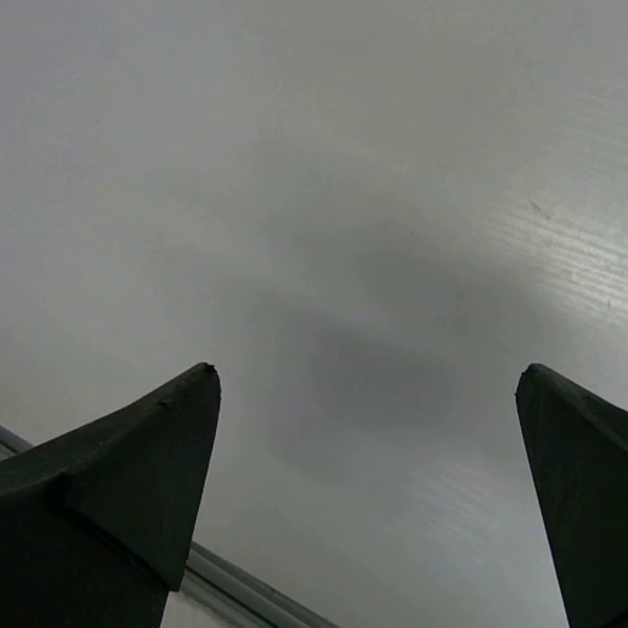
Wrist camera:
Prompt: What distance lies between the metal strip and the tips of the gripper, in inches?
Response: 8.5in

